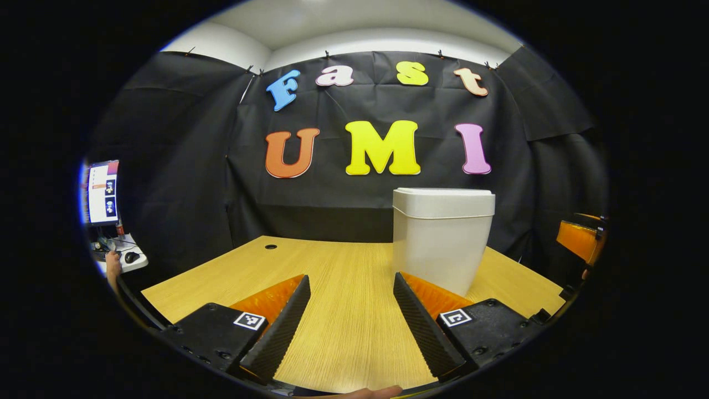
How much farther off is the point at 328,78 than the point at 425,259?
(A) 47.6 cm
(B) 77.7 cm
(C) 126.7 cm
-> (A) 47.6 cm
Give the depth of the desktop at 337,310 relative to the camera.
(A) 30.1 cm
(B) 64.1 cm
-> (A) 30.1 cm
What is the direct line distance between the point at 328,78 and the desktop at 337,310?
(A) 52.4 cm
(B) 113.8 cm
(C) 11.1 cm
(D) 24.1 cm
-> (B) 113.8 cm
